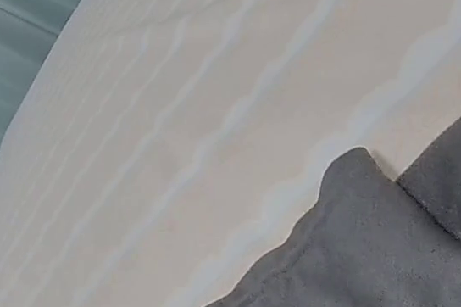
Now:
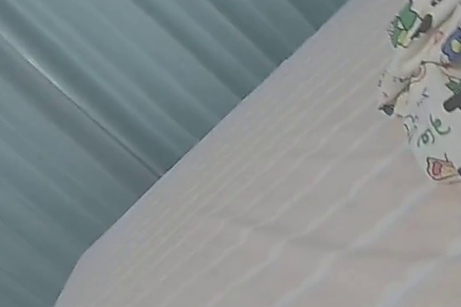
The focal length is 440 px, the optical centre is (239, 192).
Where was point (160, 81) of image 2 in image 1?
out of view
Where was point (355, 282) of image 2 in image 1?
[205, 31]
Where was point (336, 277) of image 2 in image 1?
[190, 35]
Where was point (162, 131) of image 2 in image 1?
out of view
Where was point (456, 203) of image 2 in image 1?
out of view
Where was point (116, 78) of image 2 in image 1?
out of view
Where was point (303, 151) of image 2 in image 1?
out of view
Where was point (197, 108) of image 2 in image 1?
out of view
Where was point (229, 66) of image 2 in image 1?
out of view
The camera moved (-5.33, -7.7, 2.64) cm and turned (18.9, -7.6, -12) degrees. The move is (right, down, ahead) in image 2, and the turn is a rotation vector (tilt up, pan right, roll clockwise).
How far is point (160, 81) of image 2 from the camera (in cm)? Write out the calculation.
In image 1: out of view, so can't triangulate
Depth ≈ 155.0 cm
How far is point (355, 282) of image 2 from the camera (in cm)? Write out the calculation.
In image 1: (205, 31)
Lens distortion: too large to triangulate
Depth ≈ 32.0 cm
